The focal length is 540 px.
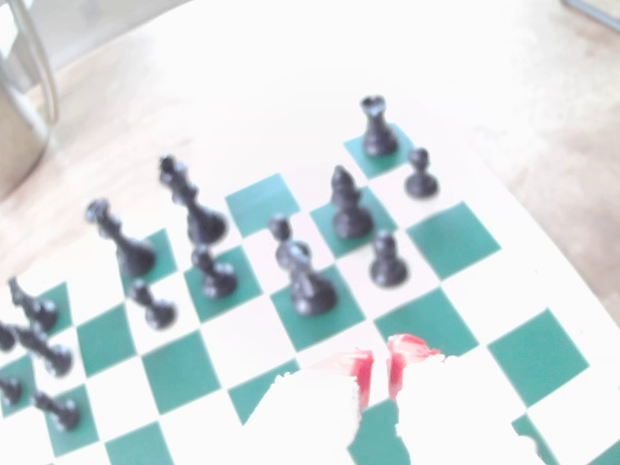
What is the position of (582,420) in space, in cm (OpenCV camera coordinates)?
(11.4, 8.0, 18.6)

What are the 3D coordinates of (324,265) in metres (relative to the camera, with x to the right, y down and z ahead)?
(0.007, 0.016, 0.266)

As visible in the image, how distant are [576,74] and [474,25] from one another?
3.71 inches

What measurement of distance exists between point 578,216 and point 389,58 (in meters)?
0.183

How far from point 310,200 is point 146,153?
136 millimetres

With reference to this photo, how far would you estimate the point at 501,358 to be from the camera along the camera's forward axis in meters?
0.214

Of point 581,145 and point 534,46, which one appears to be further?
point 534,46

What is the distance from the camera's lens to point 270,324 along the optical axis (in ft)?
0.826

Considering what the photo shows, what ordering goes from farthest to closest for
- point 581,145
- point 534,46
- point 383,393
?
point 534,46 → point 581,145 → point 383,393

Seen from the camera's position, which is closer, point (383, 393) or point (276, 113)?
point (383, 393)

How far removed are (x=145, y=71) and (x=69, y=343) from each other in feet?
0.858

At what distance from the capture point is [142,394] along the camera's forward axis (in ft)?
0.796

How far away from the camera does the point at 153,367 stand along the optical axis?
251mm

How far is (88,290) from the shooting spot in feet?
0.955

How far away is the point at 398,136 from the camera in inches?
12.20

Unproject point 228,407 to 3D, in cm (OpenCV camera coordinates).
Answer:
(-3.8, 8.0, 23.1)

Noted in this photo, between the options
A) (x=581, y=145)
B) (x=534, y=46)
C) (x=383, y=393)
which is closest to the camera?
(x=383, y=393)

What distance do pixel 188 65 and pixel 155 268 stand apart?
0.671ft

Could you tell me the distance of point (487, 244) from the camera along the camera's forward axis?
251 millimetres

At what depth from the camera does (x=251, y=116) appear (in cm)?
35.2

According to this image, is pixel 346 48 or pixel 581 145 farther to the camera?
pixel 346 48

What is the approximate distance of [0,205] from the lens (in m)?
0.371

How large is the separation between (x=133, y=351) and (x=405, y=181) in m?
0.172
